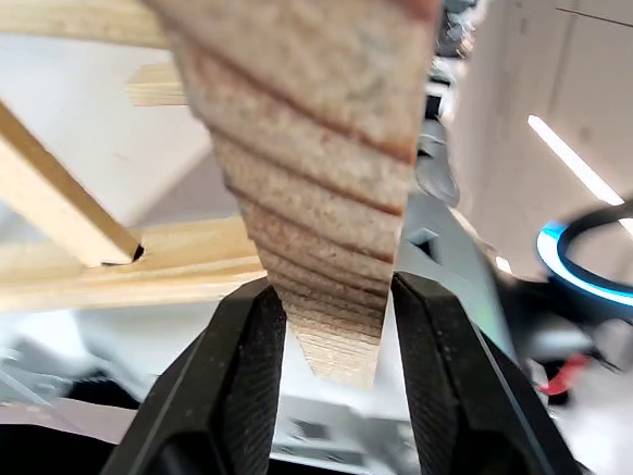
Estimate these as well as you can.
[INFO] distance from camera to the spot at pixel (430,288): 7.4 centimeters
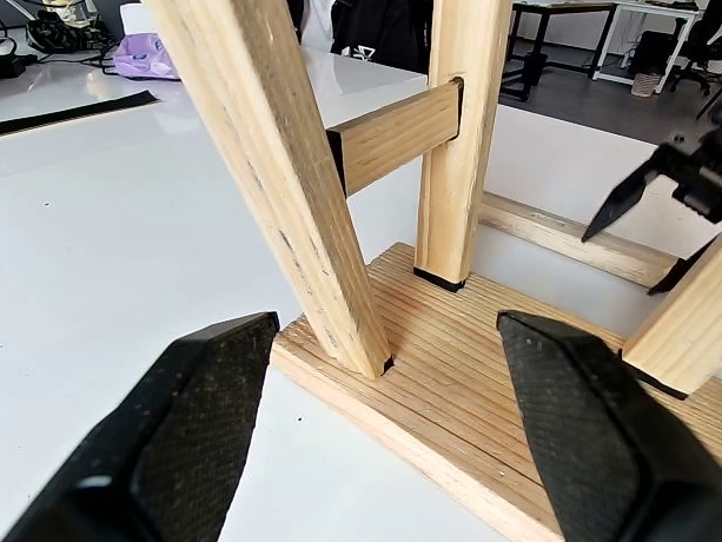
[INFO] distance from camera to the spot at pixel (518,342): 8.5 centimeters
